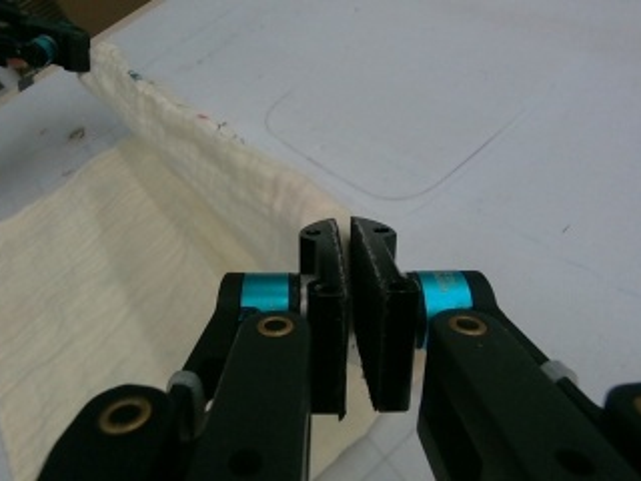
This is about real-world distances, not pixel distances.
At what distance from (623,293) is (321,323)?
0.142 meters

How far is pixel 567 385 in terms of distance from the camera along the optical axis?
0.205ft

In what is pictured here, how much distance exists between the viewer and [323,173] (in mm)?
250

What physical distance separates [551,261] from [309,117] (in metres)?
0.172

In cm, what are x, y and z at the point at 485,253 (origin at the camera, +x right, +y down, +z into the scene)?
(7.1, 0.6, 19.2)

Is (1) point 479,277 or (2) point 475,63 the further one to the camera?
(2) point 475,63

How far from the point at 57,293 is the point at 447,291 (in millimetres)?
250

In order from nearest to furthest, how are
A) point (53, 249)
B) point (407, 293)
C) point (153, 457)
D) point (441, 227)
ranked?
1. point (153, 457)
2. point (407, 293)
3. point (441, 227)
4. point (53, 249)

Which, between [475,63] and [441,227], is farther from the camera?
[475,63]

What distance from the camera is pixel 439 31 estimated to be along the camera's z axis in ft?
1.005

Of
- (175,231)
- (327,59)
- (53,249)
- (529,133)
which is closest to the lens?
(529,133)

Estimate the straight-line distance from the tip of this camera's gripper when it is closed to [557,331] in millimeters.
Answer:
102

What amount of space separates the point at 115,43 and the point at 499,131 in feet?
1.451

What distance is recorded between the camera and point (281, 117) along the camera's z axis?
0.297 meters

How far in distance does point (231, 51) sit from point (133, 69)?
0.372 ft

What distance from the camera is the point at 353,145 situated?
258mm

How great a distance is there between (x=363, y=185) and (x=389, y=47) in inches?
5.28

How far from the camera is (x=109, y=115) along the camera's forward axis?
1.232ft

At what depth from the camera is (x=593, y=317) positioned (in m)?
0.164

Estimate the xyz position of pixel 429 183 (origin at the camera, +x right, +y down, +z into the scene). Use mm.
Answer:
(55, -29, 224)

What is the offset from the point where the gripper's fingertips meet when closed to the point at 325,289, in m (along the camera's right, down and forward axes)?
(-0.002, 0.003, -0.032)

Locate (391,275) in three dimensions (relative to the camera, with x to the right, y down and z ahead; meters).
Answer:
(0.013, 0.007, 0.082)

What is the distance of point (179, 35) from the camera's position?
439 mm

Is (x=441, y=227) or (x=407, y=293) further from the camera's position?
(x=441, y=227)

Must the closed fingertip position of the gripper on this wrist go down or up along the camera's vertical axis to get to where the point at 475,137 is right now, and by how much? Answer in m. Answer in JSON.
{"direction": "up", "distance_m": 0.061}

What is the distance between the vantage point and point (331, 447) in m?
0.159

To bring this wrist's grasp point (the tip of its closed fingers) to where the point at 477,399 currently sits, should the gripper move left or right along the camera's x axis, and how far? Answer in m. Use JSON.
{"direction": "right", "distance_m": 0.017}
